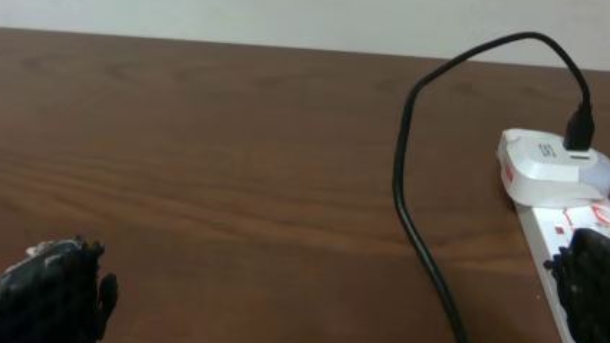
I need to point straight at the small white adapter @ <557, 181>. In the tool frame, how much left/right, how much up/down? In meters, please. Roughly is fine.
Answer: It's 0.17 meters to the right and 0.11 meters down in the gripper's frame.
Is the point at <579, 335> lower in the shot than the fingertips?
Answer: Yes.
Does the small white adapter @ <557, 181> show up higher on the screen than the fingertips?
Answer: Yes.
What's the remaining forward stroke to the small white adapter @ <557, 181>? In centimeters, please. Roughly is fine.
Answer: Still 20 centimeters.
